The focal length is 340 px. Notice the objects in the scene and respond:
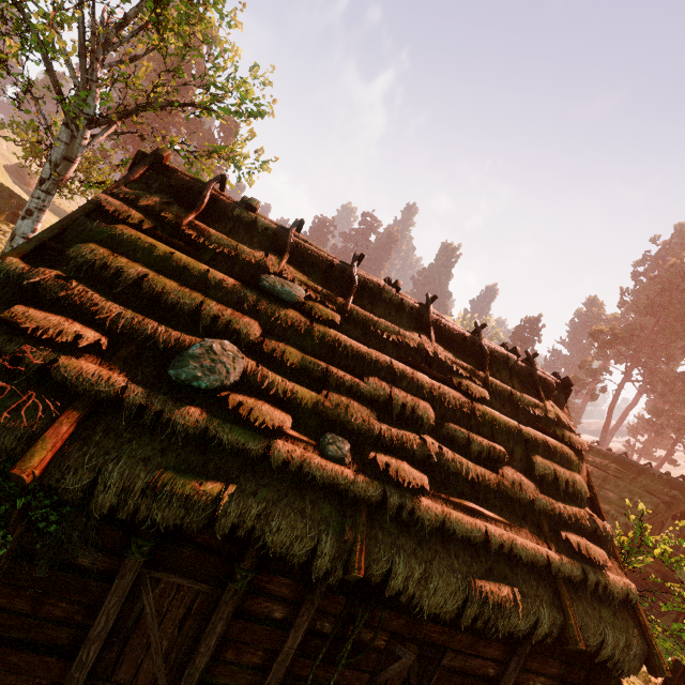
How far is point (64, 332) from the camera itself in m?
4.46

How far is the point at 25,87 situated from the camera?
11.9 metres

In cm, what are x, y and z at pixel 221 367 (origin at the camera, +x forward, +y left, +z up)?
(517, 183, -38)

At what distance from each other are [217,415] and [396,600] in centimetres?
408

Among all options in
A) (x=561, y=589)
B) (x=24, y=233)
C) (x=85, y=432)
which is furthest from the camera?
(x=24, y=233)

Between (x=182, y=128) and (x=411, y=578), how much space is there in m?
68.4

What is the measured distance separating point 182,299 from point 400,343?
15.2 feet

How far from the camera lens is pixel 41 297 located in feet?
15.7

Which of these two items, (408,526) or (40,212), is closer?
(408,526)

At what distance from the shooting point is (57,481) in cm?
388

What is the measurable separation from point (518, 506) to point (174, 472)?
20.6ft

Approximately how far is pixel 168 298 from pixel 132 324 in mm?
747

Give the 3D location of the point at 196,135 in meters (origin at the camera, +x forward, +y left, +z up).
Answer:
(65.44, 27.91, 39.57)

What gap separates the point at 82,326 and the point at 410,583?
5909mm

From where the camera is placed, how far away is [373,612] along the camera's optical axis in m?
5.34

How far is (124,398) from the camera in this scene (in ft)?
14.4

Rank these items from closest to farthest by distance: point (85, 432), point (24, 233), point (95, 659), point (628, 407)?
point (85, 432) < point (95, 659) < point (24, 233) < point (628, 407)

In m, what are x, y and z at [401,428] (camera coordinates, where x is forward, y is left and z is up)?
(6.45, -1.12, -1.62)

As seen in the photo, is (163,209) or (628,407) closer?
(163,209)

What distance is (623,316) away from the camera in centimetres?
6831

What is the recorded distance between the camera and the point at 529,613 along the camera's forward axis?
217 inches

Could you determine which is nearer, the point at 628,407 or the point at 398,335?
the point at 398,335

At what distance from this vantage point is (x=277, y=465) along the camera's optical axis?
4.88 meters
